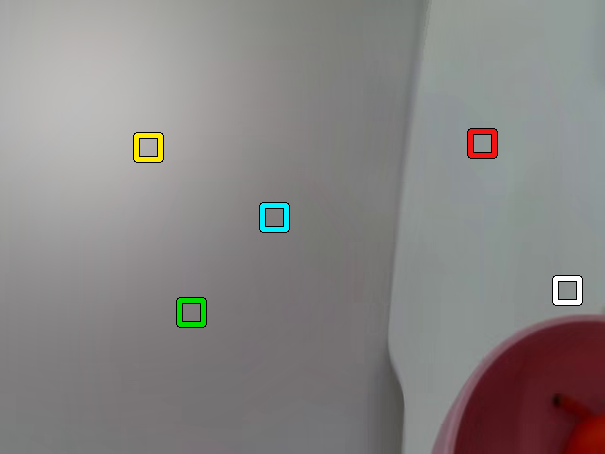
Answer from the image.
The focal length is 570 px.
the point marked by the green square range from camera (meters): 0.42
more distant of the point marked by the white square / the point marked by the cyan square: point marked by the cyan square
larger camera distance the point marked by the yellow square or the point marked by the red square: point marked by the red square
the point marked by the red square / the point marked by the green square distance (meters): 0.29
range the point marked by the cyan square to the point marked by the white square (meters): 0.22
